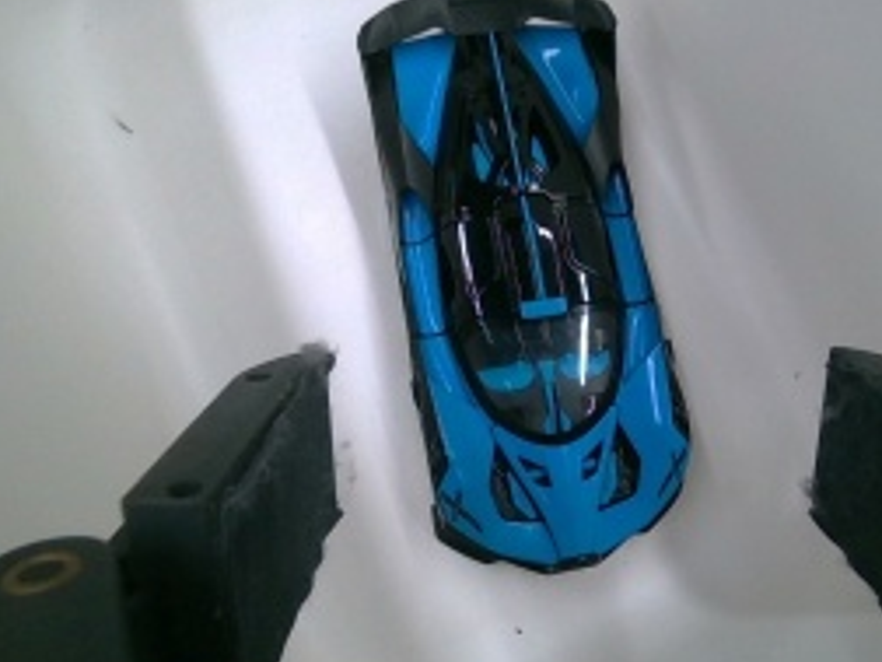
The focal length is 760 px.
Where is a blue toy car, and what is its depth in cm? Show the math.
Position in the image: (544, 380)
Endpoints: (405, 293), (643, 255)
Span in the image = √((643 − 405)² + (293 − 255)²) = 241 px
Physical span ≈ 6.2 cm
Distance from the camera = focal length × physical span / span in the image = 760 × 6.2 / 241 = 19.6 cm
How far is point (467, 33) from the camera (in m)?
0.196
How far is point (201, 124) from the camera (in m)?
0.225
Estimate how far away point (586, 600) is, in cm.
21.3
